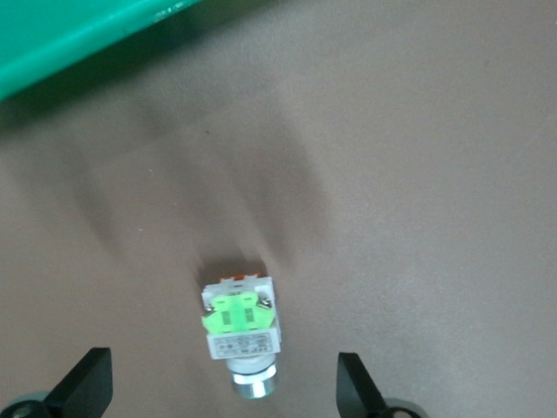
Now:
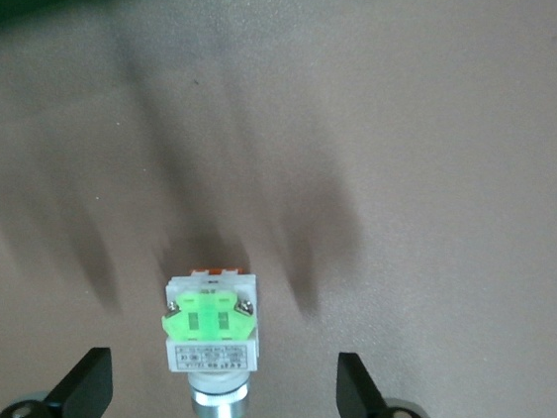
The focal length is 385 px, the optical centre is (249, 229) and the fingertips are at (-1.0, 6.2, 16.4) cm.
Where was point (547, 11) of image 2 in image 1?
[476, 44]
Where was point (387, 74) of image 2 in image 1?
[356, 106]
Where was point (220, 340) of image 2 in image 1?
[248, 330]
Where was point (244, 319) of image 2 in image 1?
[265, 312]
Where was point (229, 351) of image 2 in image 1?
[256, 338]
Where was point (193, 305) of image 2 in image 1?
[224, 305]
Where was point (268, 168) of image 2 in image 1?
[271, 192]
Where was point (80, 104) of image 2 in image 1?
[120, 159]
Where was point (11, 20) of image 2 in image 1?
[60, 104]
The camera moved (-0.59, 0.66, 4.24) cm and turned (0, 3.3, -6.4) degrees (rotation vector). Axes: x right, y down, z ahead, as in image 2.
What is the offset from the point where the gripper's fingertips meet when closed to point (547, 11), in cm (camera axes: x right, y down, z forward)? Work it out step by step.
Match in image 1: (476, 44)
Lens distortion: small
Corrected for the turn = (476, 44) rotated by (0, -3.3, 6.4) degrees = (465, 74)
Disparity in x = 465 - 547 = -82 px
Pixels from centre = 465 - 249 = 216 px
Depth = (focal length · move right - pixels from centre · move ahead) / disparity = (385 · (-0.59) - 216 · 4.24) / (-82) = (-227.15 - 915.84) / (-82) = -1142.99 / (-82) = 13.9 cm
Right of the camera = (x - centre x) · depth / focal length = (547 - 249) · 13.9 / 385 = 10.8 cm
Down from the camera = (y - centre y) · depth / focal length = (11 - 229) · 13.9 / 385 = -7.9 cm
Offset = (right, down, depth) - fingertips = (10.8, -7.9, 13.9) - (-1.0, 6.2, 16.4) = (11.8, -14.1, -2.5) cm
Between the fingers? no
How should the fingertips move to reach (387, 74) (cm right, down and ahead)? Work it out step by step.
Match in image 1: (356, 106)
Lens distortion: small
Corrected for the turn = (356, 106) rotated by (0, -3.3, 6.4) degrees = (345, 119)
Disparity in y = 119 - 74 = 45 px
Pixels from centre = 119 - 229 = -110 px
Depth = (focal length · move down - pixels from centre · move ahead) / disparity = (385 · 0.66 - (-110) · 4.24) / 45 = (254.1 - (-466.4)) / 45 = 720.5 / 45 = 16.0 cm
Right of the camera = (x - centre x) · depth / focal length = (387 - 249) · 16.0 / 385 = 5.7 cm
Down from the camera = (y - centre y) · depth / focal length = (74 - 229) · 16.0 / 385 = -6.4 cm
Offset = (right, down, depth) - fingertips = (5.7, -6.4, 16.0) - (-1.0, 6.2, 16.4) = (6.7, -12.6, -0.4) cm
Between the fingers? no
